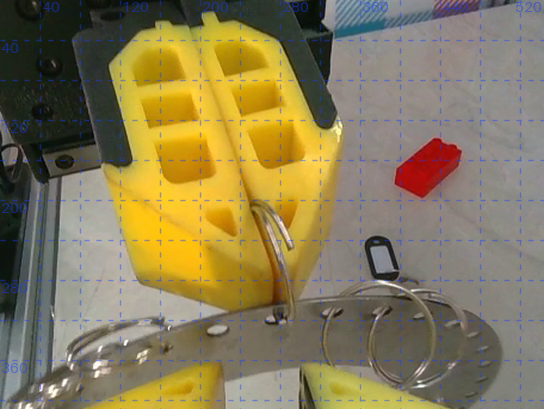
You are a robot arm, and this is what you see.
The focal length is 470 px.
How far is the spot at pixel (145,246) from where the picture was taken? Roughly 3.6 inches.
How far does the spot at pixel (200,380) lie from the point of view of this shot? Estimated at 3.2 inches.
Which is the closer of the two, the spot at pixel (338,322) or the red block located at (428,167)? Should be the spot at pixel (338,322).
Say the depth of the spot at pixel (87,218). About 17.6 inches from the camera.
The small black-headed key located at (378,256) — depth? It's 15.2 inches away.
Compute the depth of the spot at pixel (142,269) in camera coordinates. That's 3.8 inches.
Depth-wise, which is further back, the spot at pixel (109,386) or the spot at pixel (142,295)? I'd go with the spot at pixel (142,295).
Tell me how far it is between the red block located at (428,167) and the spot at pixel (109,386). Estimated: 15.6 inches.
